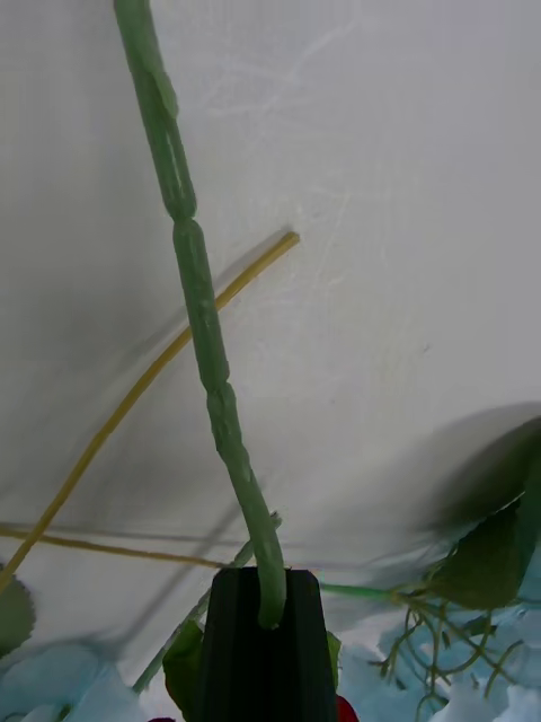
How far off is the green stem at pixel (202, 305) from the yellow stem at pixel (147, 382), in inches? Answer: Around 1.2 inches.
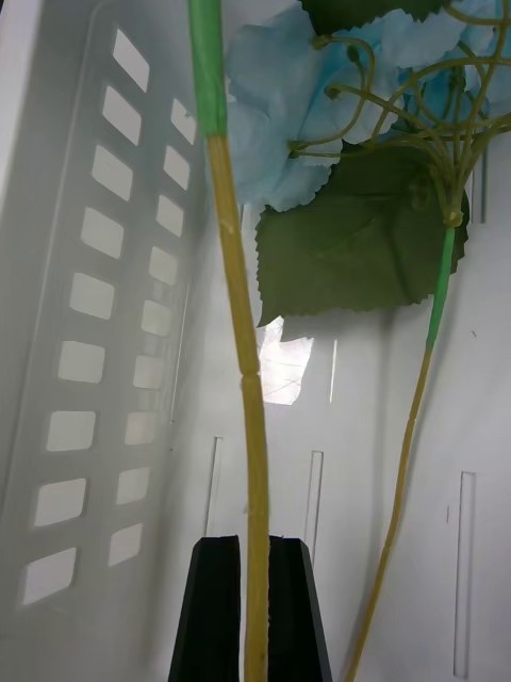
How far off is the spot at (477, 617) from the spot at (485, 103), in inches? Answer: Around 7.8 inches.
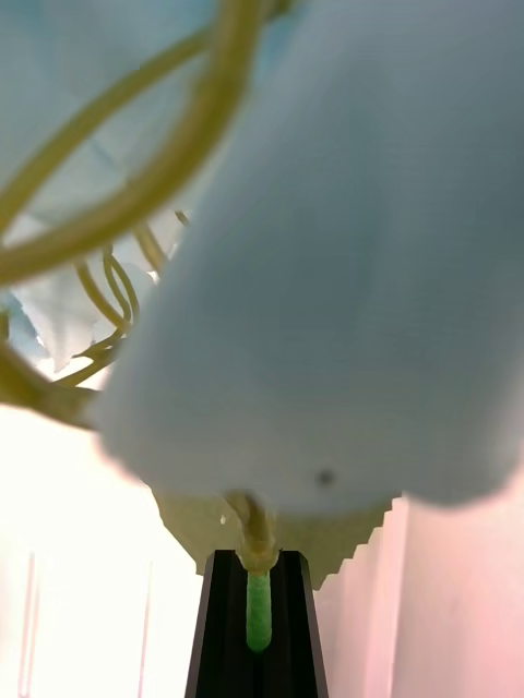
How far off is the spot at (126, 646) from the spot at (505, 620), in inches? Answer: Around 8.3 inches.
